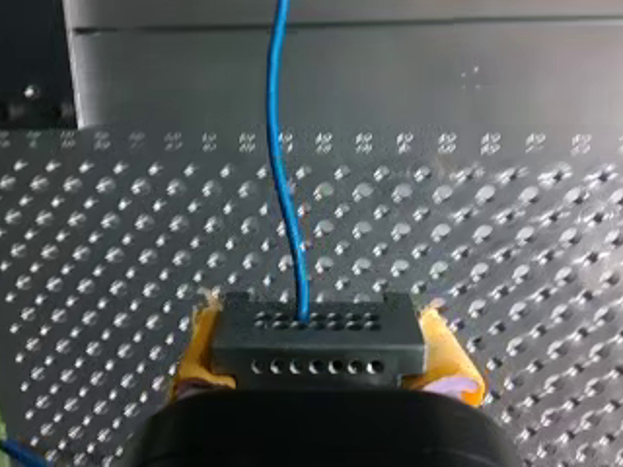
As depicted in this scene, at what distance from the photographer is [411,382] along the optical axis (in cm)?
11.2

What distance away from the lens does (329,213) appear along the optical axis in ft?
0.993

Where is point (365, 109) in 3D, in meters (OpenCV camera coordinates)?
(0.026, -0.060, 0.286)

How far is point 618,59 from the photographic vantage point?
26.2cm

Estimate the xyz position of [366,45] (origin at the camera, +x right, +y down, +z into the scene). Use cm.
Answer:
(2.6, -8.8, 27.8)

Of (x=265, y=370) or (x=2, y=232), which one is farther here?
(x=2, y=232)

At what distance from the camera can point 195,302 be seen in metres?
0.330

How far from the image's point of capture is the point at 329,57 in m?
0.283

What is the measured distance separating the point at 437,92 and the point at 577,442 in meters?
0.199

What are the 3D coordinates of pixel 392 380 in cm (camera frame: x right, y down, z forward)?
(1.5, 2.8, 11.1)

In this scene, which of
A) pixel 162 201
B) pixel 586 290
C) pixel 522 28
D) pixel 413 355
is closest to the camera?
pixel 413 355

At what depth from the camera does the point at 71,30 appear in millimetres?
300

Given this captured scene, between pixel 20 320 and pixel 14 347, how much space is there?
0.066 ft

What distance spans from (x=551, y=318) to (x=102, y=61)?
263 millimetres

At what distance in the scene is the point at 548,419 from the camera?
313 mm

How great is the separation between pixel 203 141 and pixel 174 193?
3.4 centimetres

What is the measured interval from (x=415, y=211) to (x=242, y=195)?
9.0 cm

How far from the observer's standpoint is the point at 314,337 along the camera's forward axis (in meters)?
0.111

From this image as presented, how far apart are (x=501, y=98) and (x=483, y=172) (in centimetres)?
3.5

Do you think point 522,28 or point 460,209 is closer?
point 522,28

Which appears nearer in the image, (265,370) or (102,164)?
(265,370)

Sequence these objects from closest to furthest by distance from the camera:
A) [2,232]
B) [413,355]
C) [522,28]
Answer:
[413,355], [522,28], [2,232]

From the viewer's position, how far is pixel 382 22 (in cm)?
27.5
